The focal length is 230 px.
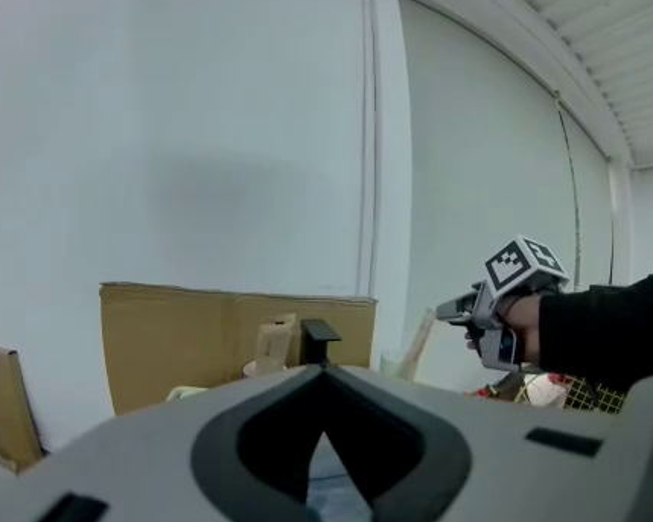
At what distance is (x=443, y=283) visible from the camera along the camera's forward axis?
78.6 cm

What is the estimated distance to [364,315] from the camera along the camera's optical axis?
50.0 cm

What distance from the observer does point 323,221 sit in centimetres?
51.9

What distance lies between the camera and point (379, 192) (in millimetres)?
530

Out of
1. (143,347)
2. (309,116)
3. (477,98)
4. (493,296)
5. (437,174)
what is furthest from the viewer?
(477,98)

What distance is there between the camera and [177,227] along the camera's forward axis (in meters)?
0.429

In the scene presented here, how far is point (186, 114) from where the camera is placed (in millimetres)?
418

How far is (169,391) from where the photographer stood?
0.403 m

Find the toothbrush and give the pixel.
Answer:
(420, 337)

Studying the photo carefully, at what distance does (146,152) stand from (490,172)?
48.56 inches

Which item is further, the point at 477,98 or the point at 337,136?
the point at 477,98

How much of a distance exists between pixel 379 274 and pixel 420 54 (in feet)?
3.344

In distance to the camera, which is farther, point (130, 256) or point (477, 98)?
point (477, 98)

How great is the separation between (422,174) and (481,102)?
25.16 inches

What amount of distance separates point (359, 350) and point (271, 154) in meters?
0.486

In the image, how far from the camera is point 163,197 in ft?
1.368

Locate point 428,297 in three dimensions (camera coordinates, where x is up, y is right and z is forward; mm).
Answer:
(-129, 357, 766)

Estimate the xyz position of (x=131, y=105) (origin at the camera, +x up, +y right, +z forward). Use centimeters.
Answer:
(36.5, -45.7, 37.3)
